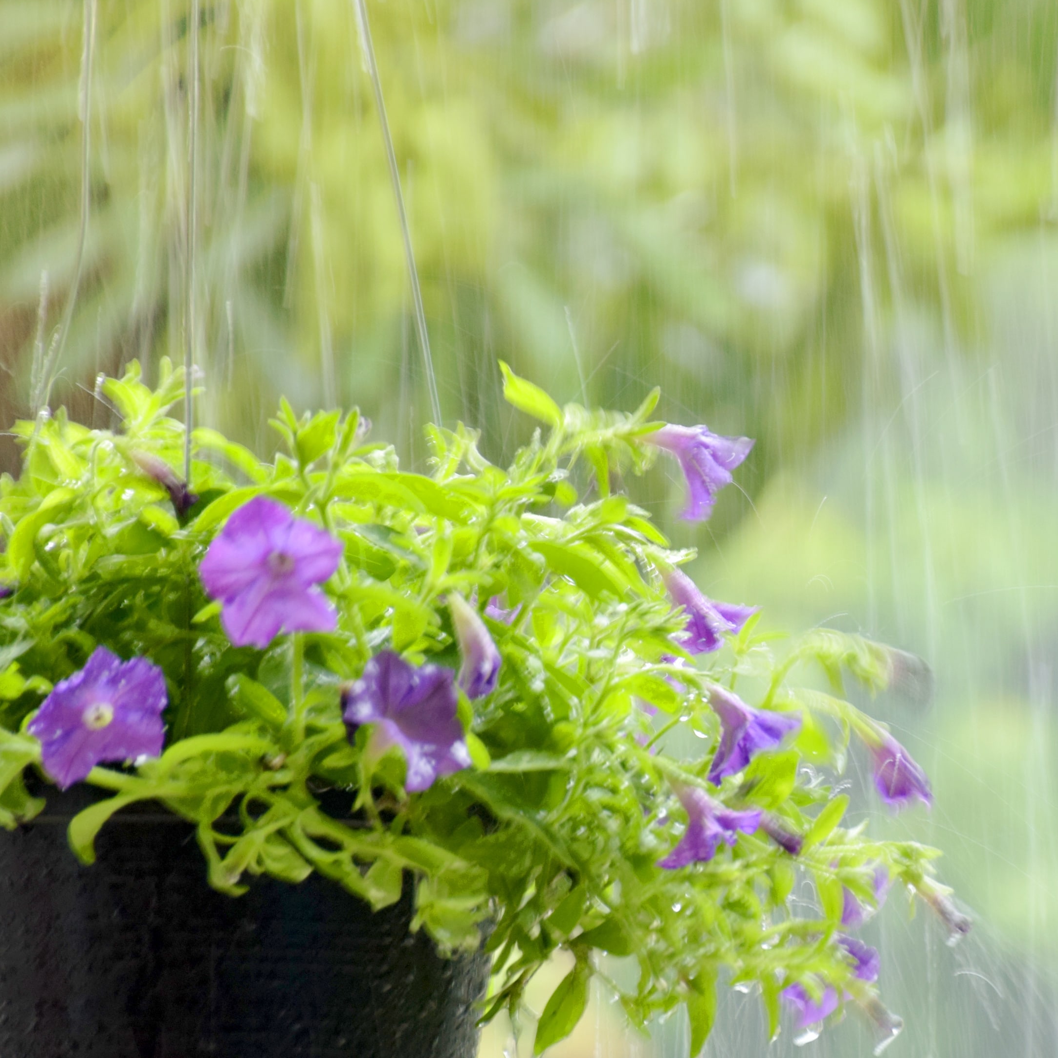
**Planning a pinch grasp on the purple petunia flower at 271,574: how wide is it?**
5.1cm

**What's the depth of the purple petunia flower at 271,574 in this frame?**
105.1cm

